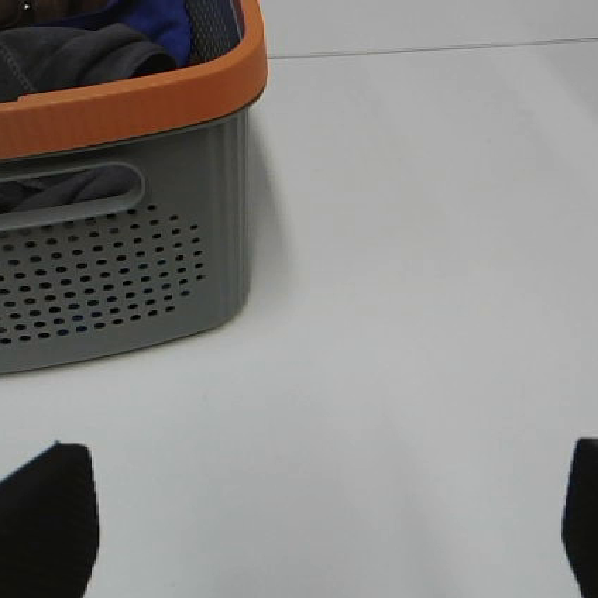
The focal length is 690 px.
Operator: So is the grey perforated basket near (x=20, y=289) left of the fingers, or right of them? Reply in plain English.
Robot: Left!
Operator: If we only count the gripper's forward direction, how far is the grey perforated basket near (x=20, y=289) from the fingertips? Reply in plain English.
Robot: 9.8 in.
